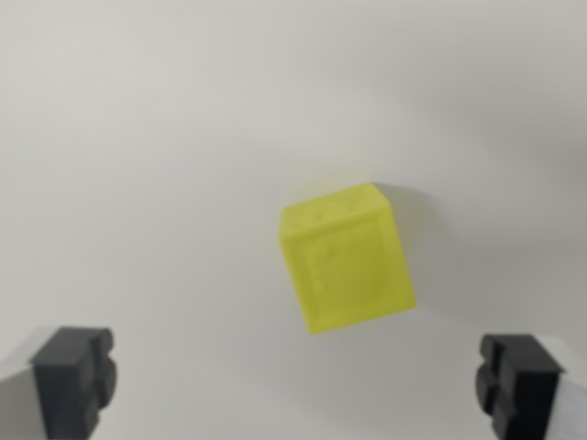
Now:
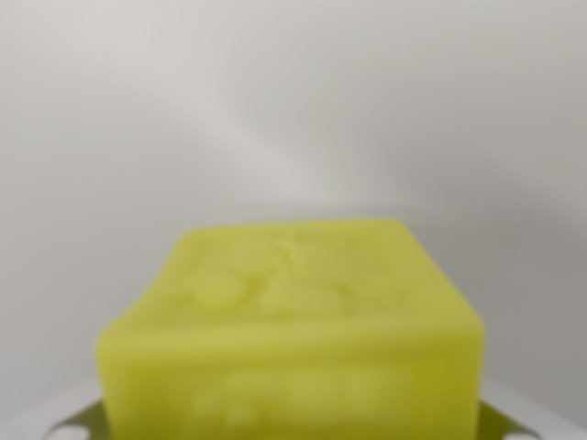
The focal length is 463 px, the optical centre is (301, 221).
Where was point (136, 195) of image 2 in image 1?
[248, 210]
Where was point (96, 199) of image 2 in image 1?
[229, 217]
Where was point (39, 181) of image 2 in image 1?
[201, 216]
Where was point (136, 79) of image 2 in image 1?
[237, 154]
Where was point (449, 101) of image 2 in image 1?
[391, 123]
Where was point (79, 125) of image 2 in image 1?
[215, 183]
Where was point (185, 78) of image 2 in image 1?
[261, 147]
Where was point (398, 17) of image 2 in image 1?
[355, 92]
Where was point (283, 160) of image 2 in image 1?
[317, 174]
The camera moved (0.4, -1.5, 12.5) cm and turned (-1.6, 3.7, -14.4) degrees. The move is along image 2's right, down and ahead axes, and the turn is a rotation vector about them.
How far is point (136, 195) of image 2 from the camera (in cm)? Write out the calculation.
Same point in image 1: (248, 210)
Lens distortion: small
Without the rotation = (248, 210) rotated by (1.6, -3.7, 14.4) degrees = (224, 180)
Disparity in x = 224 − 136 = 88 px
Pixels from centre = 224 − 301 = -77 px
Depth = (focal length × move right − pixels from centre × move ahead) / disparity = (463 × 0.4 − (-77) × 12.5) / 88 = (185.2 − (-962.5)) / 88 = 1147.7 / 88 = 13.0 cm
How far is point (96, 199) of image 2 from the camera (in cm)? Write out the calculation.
Same point in image 1: (229, 217)
Lens distortion: small
Without the rotation = (229, 217) rotated by (1.6, -3.7, 14.4) degrees = (203, 182)
Disparity in x = 203 − 96 = 107 px
Pixels from centre = 203 − 301 = -98 px
Depth = (focal length × move right − pixels from centre × move ahead) / disparity = (463 × 0.4 − (-98) × 12.5) / 107 = (185.2 − (-1225)) / 107 = 1410.2 / 107 = 13.2 cm
